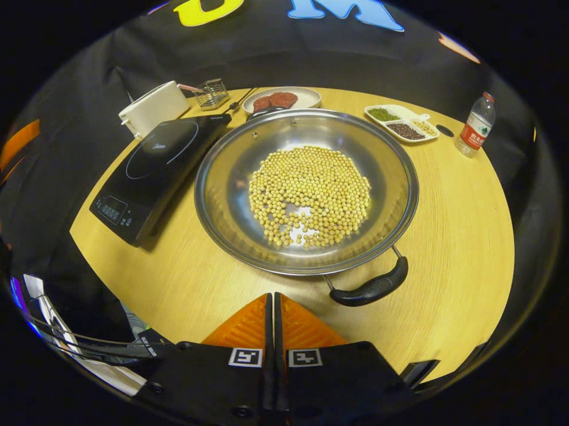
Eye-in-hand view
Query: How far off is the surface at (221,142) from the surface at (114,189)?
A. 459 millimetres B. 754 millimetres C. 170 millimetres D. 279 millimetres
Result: D
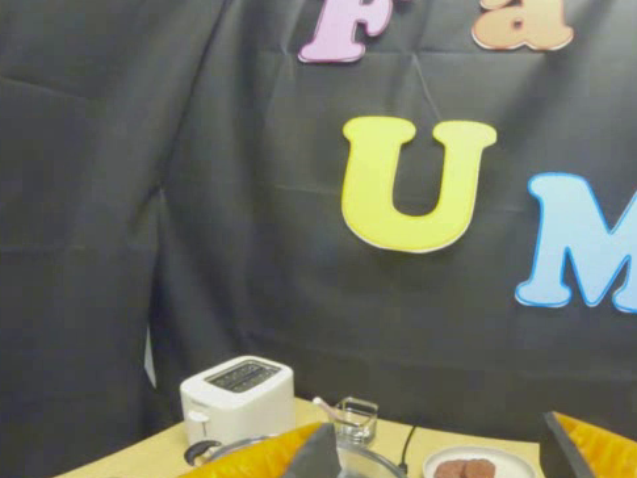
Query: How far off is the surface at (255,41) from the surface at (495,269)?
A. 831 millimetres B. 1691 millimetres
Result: A
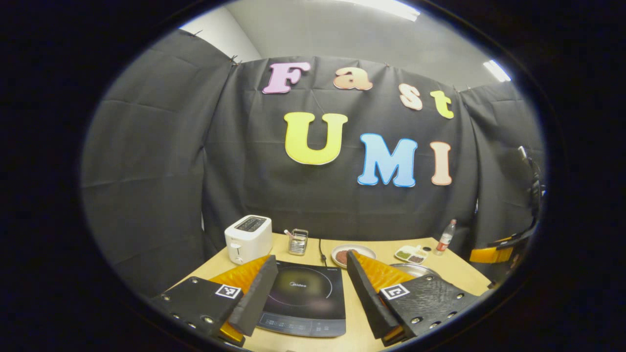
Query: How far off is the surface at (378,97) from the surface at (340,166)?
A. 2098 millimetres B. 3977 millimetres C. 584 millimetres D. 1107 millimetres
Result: C
